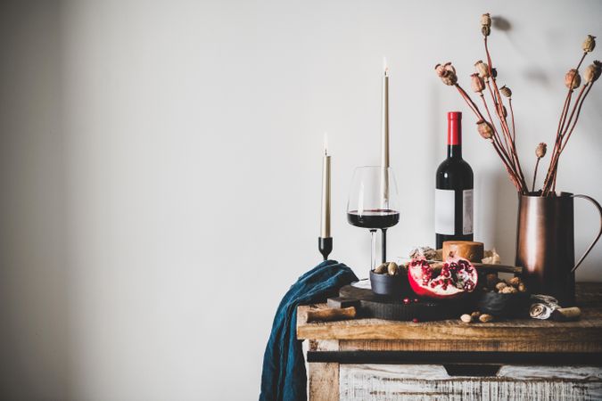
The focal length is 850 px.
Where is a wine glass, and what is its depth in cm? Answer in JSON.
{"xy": [374, 203], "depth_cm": 164.5}
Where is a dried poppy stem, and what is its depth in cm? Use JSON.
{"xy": [505, 123], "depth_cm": 168.8}
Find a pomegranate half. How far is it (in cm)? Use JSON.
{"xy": [441, 278], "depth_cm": 144.0}
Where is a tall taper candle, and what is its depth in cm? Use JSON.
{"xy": [384, 136], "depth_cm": 168.0}
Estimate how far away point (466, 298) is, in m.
1.445
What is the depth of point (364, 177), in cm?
163.7
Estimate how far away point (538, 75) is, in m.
1.792
